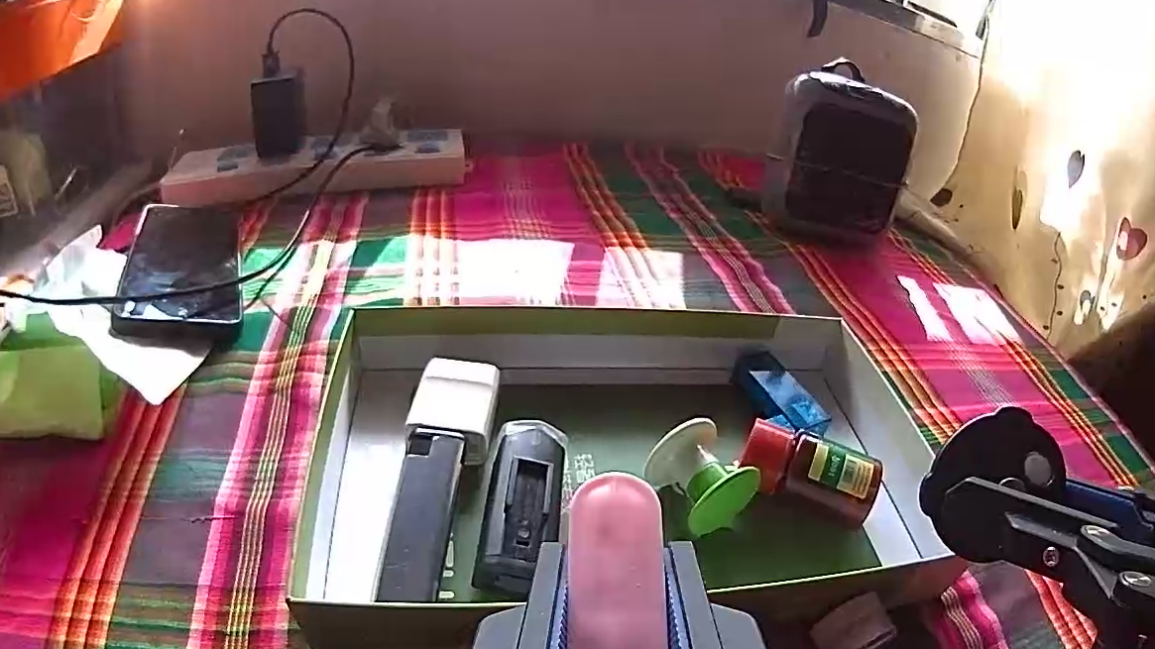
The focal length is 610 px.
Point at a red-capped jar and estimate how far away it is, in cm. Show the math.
Location: (839, 481)
Edges: (799, 497), (823, 439)
Size in the image = √((823 − 799)² + (497 − 439)²) = 63 px
Actual size ≈ 2.5 cm
Distance = focal length × actual size ÷ size in the image = 610 × 2.5 ÷ 63 = 24.2 cm
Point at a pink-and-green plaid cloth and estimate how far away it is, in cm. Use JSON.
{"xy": [106, 561], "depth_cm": 17.2}
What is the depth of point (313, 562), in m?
0.173
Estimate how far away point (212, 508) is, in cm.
20.1
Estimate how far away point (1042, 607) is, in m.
0.220
